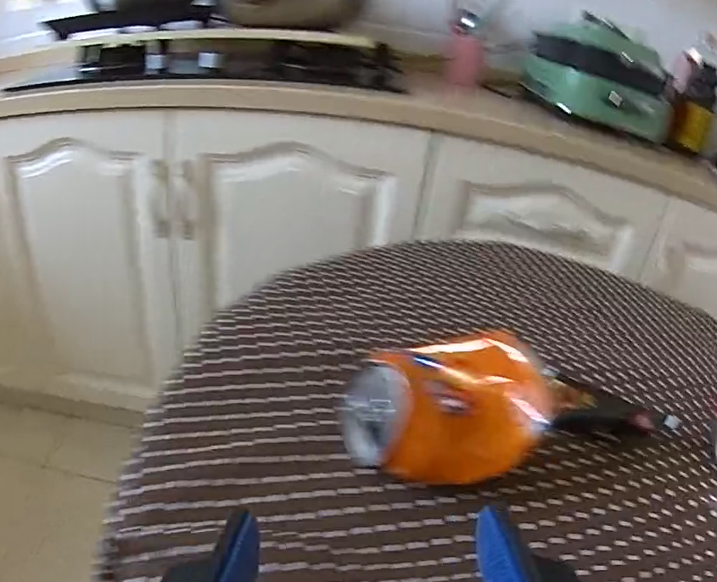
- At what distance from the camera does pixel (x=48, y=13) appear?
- About 1.135 m from the camera.
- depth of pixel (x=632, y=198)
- About 0.755 m.
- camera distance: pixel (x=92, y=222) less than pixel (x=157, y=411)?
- No.
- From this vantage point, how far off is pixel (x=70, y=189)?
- Approximately 0.821 m.
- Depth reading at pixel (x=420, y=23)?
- It's 1.140 m away.
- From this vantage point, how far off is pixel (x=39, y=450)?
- It's about 1.040 m away.
